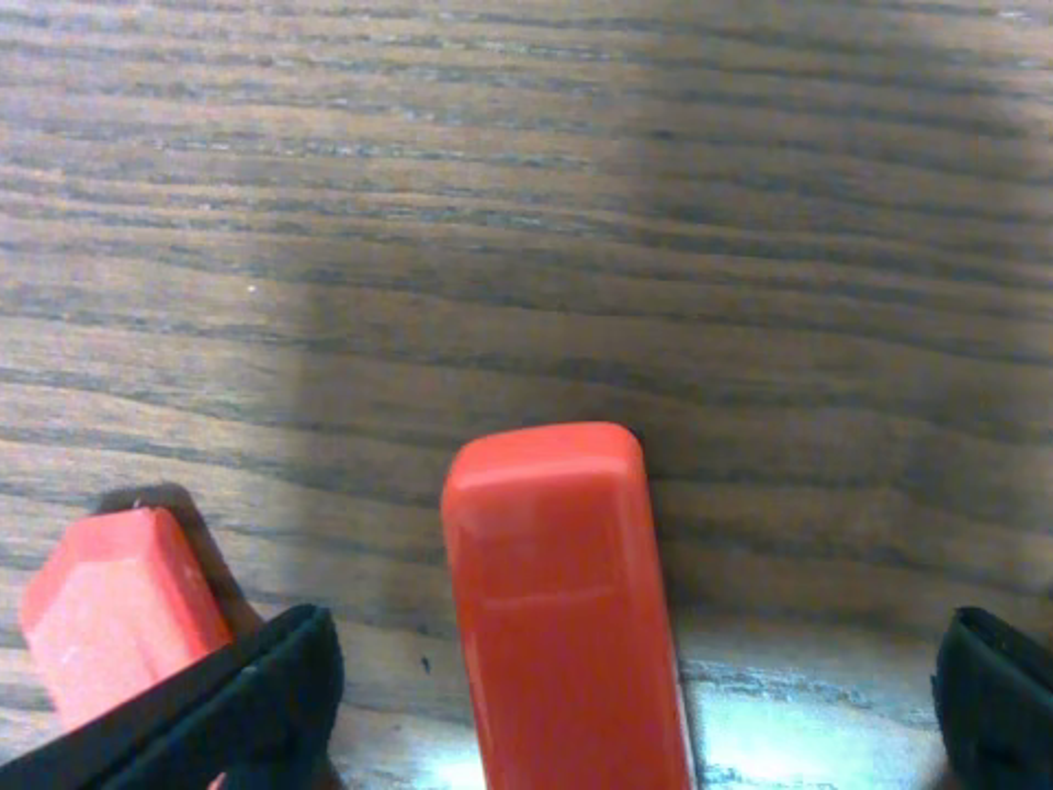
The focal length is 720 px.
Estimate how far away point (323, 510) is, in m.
0.108
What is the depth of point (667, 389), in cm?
10.6
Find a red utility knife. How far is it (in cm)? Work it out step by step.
Pixel: (547, 505)
Endpoints: (462, 631), (664, 599)
Size in pixels = √((664 − 462)² + (631 − 599)²) = 205 px
Real size ≈ 1.9 cm
Distance = focal length × real size ÷ size in pixels = 720 × 1.9 ÷ 205 = 6.7 cm
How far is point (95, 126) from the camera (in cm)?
10.8
